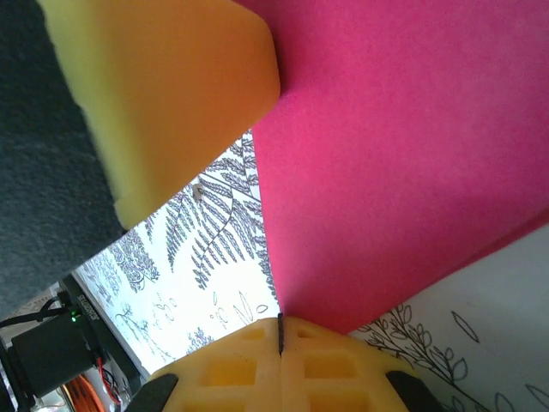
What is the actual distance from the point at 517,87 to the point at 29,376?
38.9cm

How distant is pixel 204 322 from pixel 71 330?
258 mm

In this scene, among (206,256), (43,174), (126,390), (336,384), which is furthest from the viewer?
(126,390)

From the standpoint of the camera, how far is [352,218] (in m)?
0.07

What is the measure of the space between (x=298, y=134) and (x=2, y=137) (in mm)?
48

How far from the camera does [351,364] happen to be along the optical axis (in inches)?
2.73

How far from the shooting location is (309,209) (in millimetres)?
73

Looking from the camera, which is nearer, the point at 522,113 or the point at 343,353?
the point at 522,113

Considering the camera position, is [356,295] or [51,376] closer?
[356,295]

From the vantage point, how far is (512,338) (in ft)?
0.17

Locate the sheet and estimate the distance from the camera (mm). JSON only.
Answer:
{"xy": [412, 154], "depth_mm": 53}

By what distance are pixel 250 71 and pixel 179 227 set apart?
0.08 m

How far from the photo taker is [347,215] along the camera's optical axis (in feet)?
0.22

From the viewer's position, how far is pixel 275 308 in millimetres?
96

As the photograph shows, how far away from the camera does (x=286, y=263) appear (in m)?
0.09

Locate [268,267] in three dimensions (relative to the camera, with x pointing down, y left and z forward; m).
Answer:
(0.017, 0.002, 0.091)

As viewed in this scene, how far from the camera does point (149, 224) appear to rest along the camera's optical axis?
0.14 metres

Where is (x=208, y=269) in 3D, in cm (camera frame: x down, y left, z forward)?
(2.2, 2.4, 11.8)
